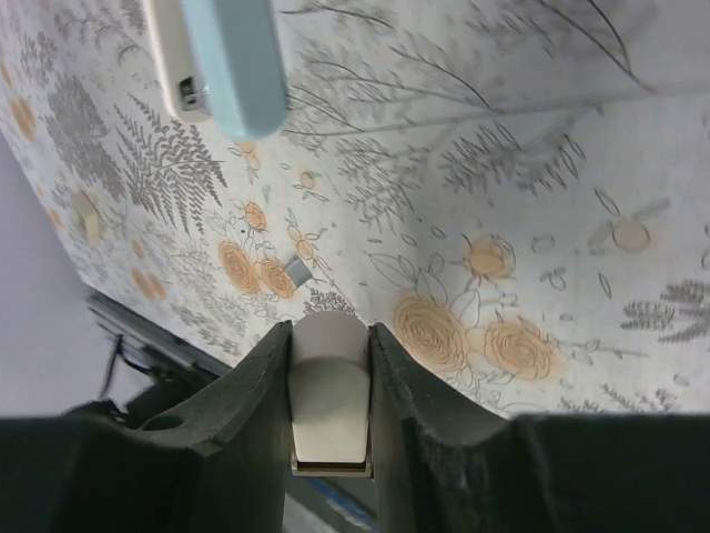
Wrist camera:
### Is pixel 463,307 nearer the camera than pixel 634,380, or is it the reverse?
pixel 634,380

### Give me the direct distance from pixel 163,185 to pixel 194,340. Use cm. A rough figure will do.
17

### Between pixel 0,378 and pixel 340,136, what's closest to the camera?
pixel 340,136

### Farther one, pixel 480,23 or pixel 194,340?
pixel 194,340

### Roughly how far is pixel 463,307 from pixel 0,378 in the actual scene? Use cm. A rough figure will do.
73

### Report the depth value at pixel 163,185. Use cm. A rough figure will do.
33

